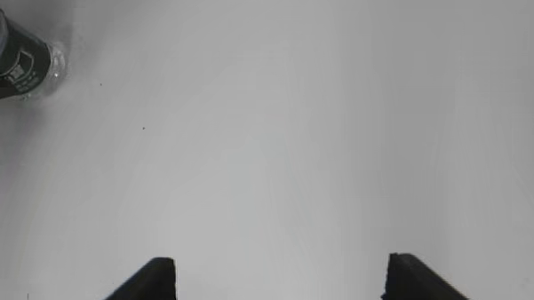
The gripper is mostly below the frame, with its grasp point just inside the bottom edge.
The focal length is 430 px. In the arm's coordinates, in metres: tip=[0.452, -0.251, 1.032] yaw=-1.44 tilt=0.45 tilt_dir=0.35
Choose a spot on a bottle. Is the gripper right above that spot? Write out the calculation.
Bottle: at (32, 64)
Going straight down, the gripper lands at: (307, 229)
Offset right in the picture: about -0.204 m
Offset up in the picture: about 0.128 m
Picture right, in the arm's axes = (cos(yaw), sin(yaw)) = (cos(-1.44), sin(-1.44)) = (0.130, -0.991)
Picture up, in the arm's axes = (-sin(yaw), cos(yaw)) = (0.991, 0.130)
Move = offset right * picture right + offset up * picture up = -0.204 * (0.130, -0.991) + 0.128 * (0.991, 0.130) = (0.100, 0.219) m
Target = tip + move = (0.452, -0.251) + (0.100, 0.219) = (0.552, -0.032) m
Length of the move = sqrt(0.100^2 + 0.219^2) = 0.241 m
Lined up (within 0.02 m)? 0.241 >= 0.02, so no
